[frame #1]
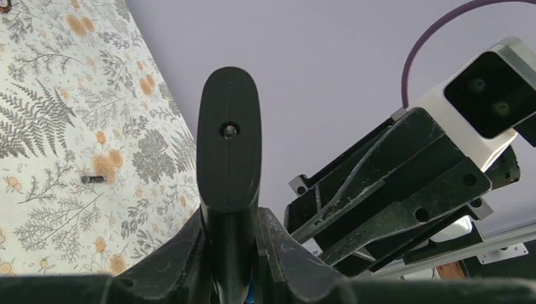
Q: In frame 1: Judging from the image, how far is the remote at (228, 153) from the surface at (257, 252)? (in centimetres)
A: 3.2 cm
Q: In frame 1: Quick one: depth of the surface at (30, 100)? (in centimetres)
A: 43.6 cm
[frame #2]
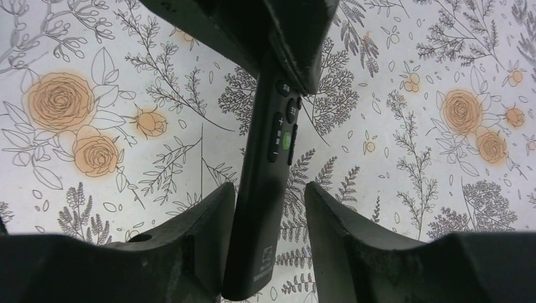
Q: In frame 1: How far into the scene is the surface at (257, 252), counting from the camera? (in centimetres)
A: 9.8 cm
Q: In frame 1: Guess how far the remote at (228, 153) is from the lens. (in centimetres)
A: 8.2 cm
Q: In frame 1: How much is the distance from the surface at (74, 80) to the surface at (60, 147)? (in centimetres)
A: 13.4 cm
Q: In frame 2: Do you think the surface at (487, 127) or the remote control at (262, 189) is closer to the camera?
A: The remote control at (262, 189)
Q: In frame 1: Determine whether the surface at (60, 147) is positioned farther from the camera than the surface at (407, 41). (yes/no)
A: No
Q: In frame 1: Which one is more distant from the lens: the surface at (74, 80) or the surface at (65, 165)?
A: The surface at (74, 80)
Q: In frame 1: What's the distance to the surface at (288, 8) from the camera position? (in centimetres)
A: 81.3 cm
